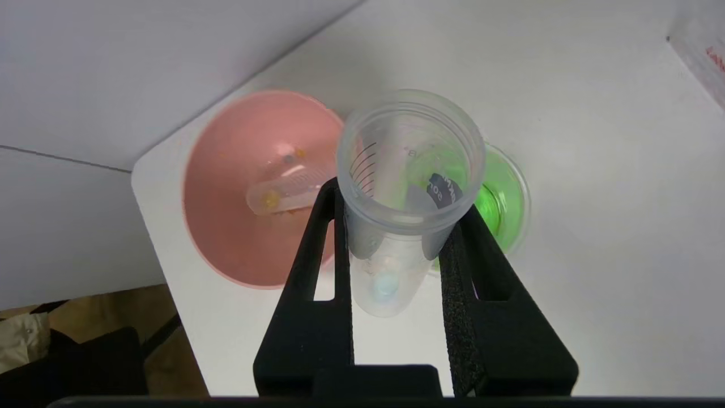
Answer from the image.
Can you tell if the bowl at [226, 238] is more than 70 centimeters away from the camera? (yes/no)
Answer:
no
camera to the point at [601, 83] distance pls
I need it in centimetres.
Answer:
It's roughly 29.4 centimeters from the lens.
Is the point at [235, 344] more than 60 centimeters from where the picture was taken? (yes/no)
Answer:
no
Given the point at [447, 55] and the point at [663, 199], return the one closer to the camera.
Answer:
The point at [663, 199], I think.
